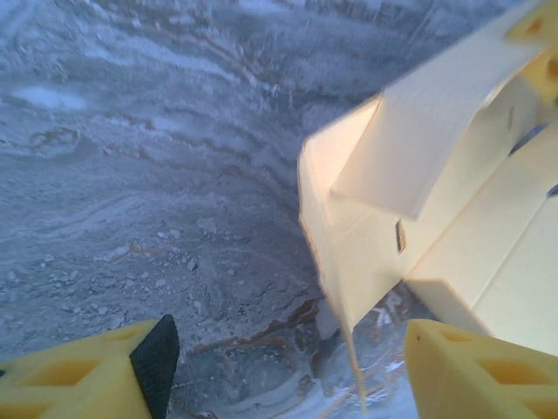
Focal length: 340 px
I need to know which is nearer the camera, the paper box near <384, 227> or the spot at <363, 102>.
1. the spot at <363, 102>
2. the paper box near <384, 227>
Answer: 2. the paper box near <384, 227>
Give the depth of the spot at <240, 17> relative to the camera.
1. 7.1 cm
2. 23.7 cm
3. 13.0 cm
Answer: 2. 23.7 cm
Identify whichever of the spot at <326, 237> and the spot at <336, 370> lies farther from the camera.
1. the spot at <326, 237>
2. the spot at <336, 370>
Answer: 2. the spot at <336, 370>
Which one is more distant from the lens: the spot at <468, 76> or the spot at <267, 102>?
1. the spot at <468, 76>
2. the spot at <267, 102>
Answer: 2. the spot at <267, 102>
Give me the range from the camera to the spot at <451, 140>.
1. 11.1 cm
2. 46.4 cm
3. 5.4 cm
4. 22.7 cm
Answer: 1. 11.1 cm
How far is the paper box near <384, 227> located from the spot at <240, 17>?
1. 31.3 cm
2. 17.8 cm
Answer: 2. 17.8 cm
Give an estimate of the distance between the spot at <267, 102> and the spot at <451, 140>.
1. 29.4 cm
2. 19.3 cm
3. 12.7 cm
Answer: 3. 12.7 cm
